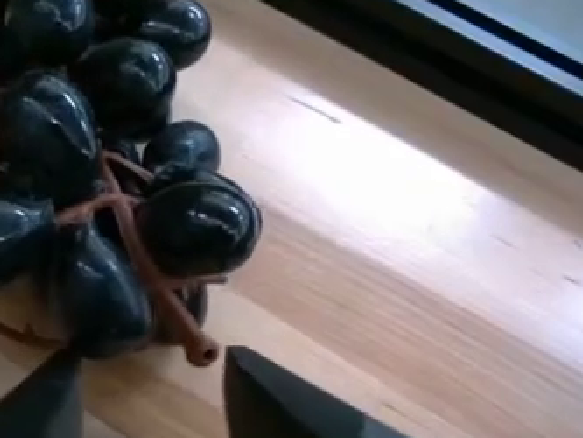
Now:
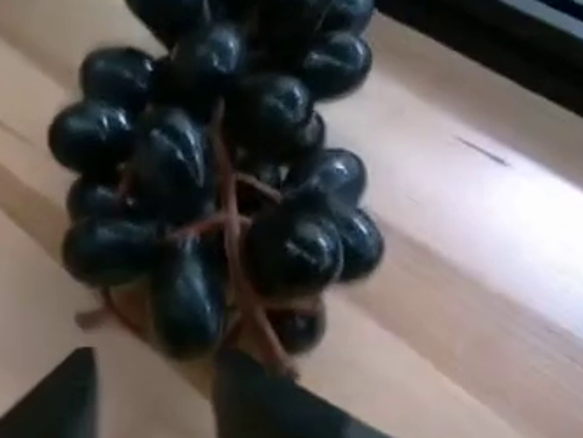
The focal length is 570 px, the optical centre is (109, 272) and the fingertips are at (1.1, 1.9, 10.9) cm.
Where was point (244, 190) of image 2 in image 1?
[115, 168]
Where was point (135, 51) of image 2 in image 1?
out of view
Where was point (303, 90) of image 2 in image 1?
[163, 55]
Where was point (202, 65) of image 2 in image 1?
[43, 22]
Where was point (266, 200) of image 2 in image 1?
[134, 180]
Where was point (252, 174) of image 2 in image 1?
[117, 151]
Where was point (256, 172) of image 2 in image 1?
[118, 150]
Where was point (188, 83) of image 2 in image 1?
[26, 47]
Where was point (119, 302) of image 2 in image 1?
out of view
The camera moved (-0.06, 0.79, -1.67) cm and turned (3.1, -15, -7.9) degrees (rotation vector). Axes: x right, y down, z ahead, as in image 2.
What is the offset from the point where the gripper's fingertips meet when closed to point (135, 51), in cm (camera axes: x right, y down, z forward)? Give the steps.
In image 1: out of view, so can't triangulate
Depth by eye ≈ 13.3 cm
Right of the camera = (x - centre x) * depth / focal length = (135 - 109) * 13.3 / 570 = 0.6 cm
Down from the camera = (y - centre y) * depth / focal length = (51 - 272) * 13.3 / 570 = -5.2 cm
Offset = (right, down, depth) - fingertips = (0.6, -5.2, 13.3) - (1.1, 1.9, 10.9) = (-0.5, -7.1, 2.4) cm
Would closing now pinch that exact spot? no
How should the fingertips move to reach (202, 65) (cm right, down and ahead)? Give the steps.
In image 1: (43, 22)
Lens distortion: too large to triangulate
Depth by eye ≈ 12.0 cm
Right of the camera = (x - centre x) * depth / focal length = (202 - 109) * 12.0 / 570 = 2.0 cm
Down from the camera = (y - centre y) * depth / focal length = (65 - 272) * 12.0 / 570 = -4.4 cm
Offset = (right, down, depth) - fingertips = (2.0, -4.4, 12.0) - (1.1, 1.9, 10.9) = (0.9, -6.3, 1.1) cm
Would closing now pinch that exact spot? no
